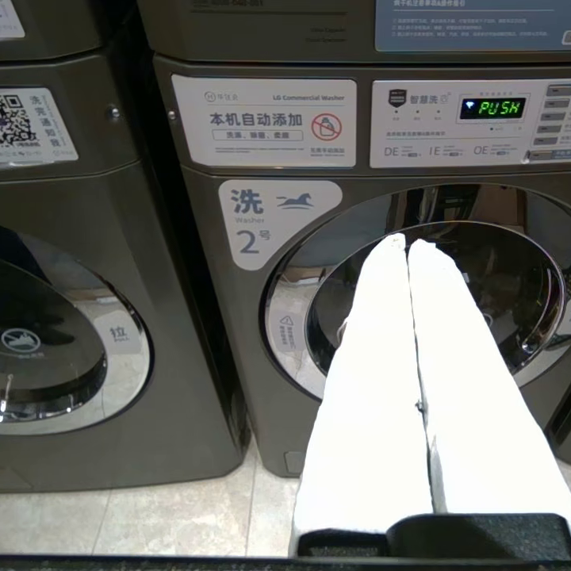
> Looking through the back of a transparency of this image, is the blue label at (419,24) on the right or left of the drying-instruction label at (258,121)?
left
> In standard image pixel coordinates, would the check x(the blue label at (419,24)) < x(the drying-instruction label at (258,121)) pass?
no
